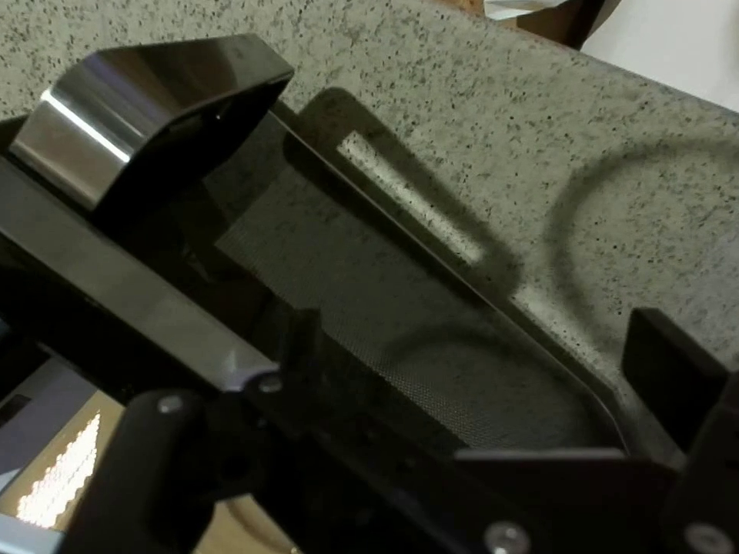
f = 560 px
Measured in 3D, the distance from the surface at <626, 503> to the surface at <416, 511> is 3.5 cm.
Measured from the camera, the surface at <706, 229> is 41.6 cm away.
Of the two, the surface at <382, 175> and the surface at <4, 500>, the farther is the surface at <382, 175>.
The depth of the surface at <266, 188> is 42.5 cm.
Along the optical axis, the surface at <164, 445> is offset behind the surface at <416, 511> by 2.1 cm.
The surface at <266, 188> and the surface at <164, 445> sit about 34.5 cm from each other.
